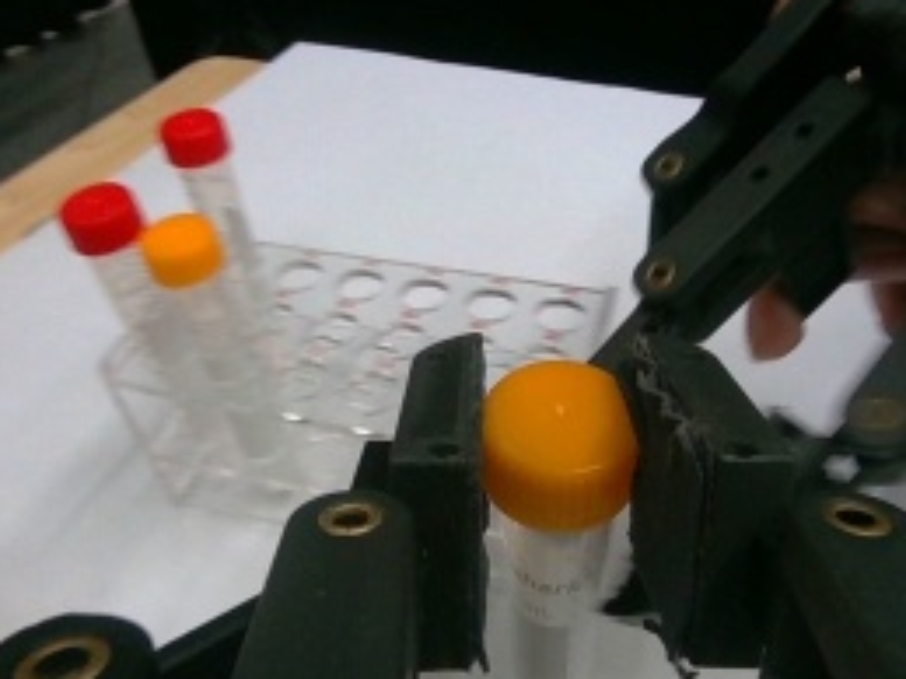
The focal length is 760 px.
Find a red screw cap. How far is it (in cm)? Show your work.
Location: (194, 138)
Edge pixels: (162, 138), (225, 138)
Size in pixels = 225 − 162 = 63 px
Physical size ≈ 1.9 cm
Depth = focal length × physical size / size in pixels = 760 × 1.9 / 63 = 22.9 cm
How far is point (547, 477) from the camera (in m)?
0.082
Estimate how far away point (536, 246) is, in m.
0.398
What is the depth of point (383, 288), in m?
0.267
